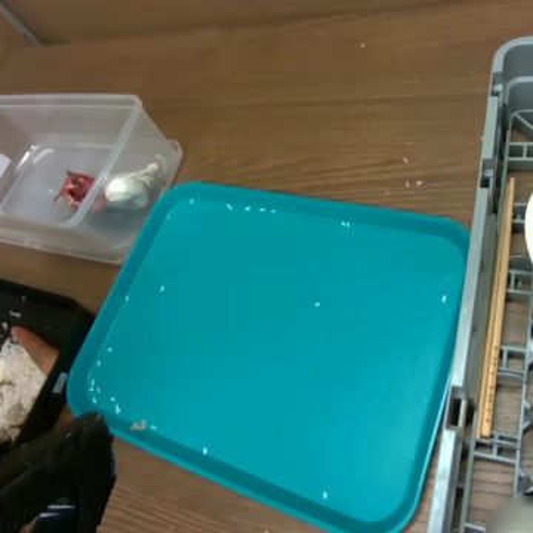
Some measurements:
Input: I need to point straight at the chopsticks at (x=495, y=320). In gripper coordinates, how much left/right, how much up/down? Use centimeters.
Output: 13.4 centimeters to the right and 14.7 centimeters down
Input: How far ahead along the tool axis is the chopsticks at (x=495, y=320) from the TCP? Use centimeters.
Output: 28.9 centimeters
